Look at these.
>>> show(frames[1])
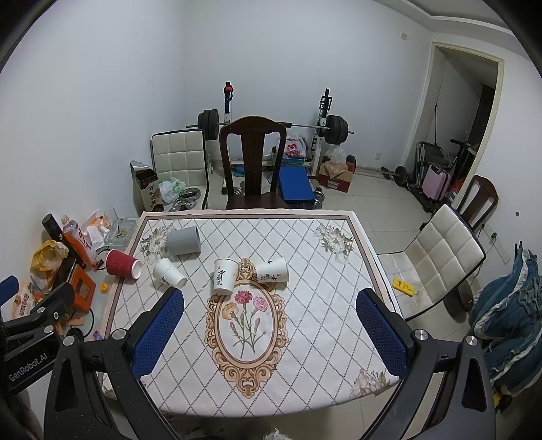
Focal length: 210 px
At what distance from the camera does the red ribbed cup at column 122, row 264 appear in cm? Roughly 52.9 cm
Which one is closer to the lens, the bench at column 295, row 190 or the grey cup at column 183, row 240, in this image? The grey cup
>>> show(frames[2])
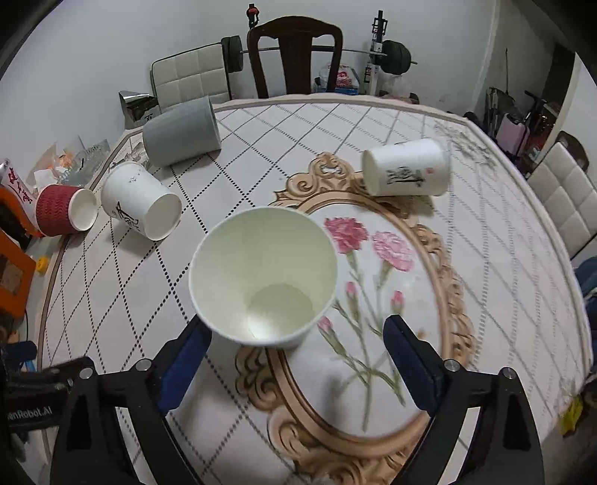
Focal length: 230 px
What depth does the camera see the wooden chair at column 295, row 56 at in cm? Roughly 74.3 cm
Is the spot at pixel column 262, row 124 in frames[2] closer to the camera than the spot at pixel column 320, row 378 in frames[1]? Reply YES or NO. YES
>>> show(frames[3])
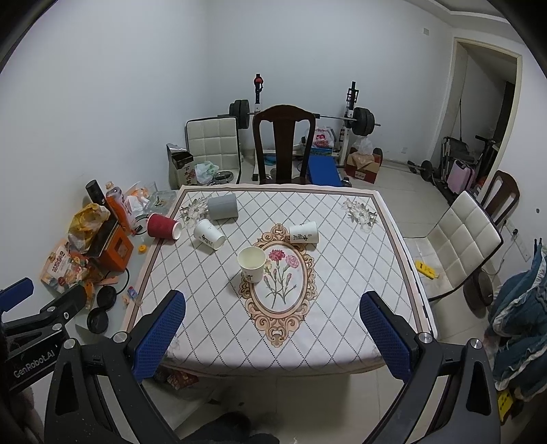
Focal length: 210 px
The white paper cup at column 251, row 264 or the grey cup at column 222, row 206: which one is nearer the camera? The white paper cup
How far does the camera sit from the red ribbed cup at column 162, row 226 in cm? Roughly 65.4 cm
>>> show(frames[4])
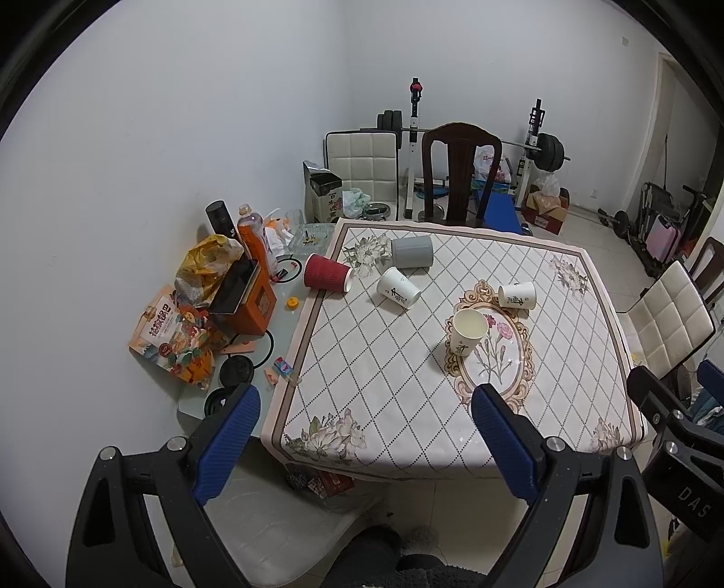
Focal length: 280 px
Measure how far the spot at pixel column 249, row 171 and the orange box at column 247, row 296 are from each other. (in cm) Roughly 49.2 cm
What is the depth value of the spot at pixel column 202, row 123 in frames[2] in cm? Roughly 24.6 cm
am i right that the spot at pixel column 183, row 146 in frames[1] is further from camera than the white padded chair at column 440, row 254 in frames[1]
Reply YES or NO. YES
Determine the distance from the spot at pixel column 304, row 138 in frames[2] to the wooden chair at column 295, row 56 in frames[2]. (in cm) Roughly 81.9 cm
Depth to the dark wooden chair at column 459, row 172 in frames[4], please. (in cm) Roughly 126.9 cm
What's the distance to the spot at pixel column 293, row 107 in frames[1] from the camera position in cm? Roughly 211.4 cm
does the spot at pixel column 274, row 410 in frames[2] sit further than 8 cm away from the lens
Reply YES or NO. YES
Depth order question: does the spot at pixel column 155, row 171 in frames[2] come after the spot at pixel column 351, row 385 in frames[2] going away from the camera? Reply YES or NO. YES
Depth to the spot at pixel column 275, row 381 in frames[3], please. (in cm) Roughly 95.6 cm
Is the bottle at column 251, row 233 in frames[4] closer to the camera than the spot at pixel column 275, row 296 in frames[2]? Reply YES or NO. NO
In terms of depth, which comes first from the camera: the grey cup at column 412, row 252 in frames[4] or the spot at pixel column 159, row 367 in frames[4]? The spot at pixel column 159, row 367 in frames[4]
